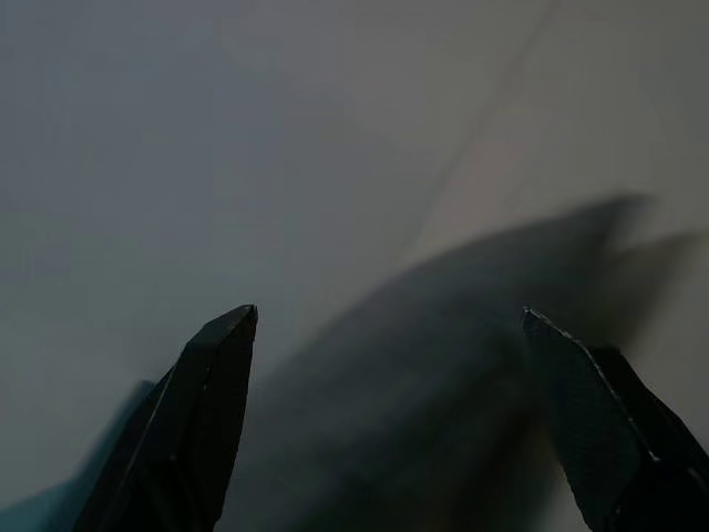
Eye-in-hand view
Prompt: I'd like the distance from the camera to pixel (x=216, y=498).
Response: Depth: 7.9 cm.

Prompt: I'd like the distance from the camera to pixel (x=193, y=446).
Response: Depth: 6.9 cm.

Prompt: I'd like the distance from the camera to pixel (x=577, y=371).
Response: Depth: 8.7 cm.

